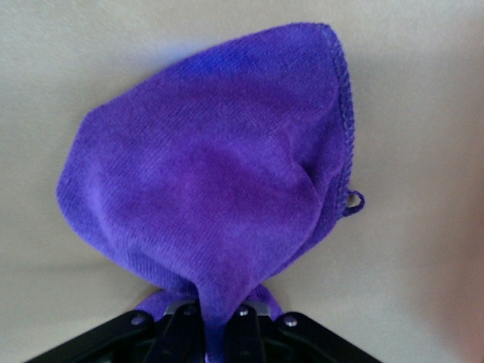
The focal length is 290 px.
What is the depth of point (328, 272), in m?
0.175
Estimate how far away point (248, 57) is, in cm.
11.4
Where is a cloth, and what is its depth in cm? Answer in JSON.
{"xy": [207, 175], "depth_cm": 11.5}
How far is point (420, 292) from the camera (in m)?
0.198
